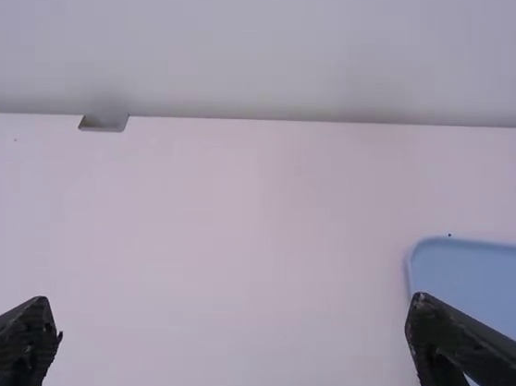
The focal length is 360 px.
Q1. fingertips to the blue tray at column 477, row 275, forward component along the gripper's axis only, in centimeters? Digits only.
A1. 19.0

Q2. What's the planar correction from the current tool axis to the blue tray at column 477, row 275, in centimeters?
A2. right by 22.7, down by 14.8

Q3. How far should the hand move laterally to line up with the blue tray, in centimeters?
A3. right by 22.7

